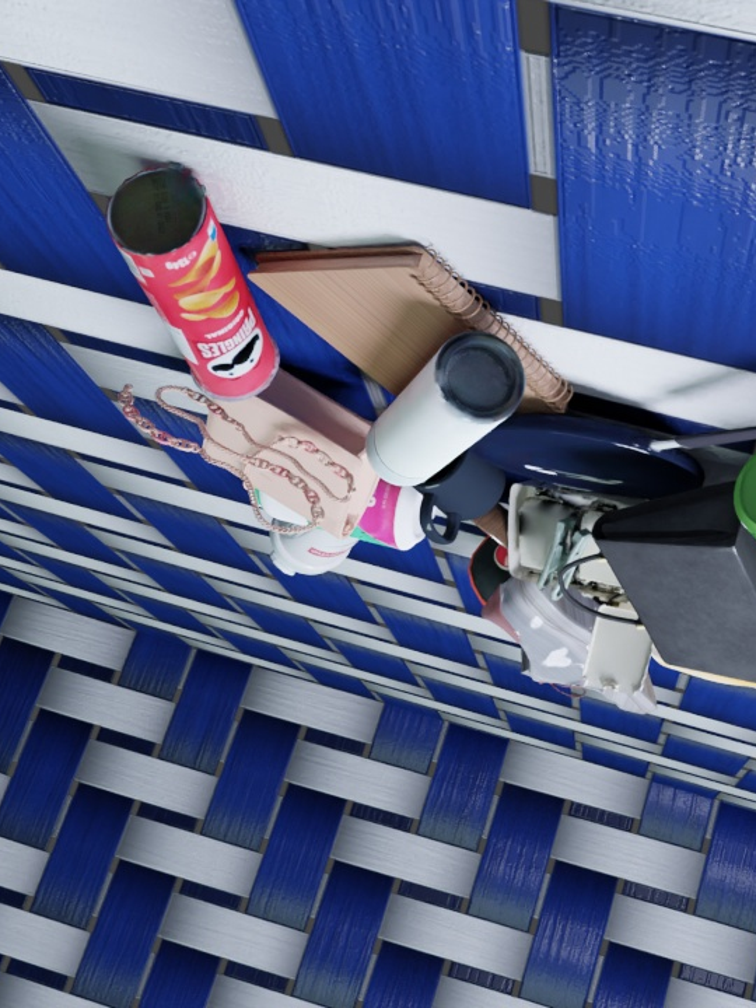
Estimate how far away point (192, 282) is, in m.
0.894
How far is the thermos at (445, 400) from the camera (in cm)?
96.7
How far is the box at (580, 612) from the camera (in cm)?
121.6
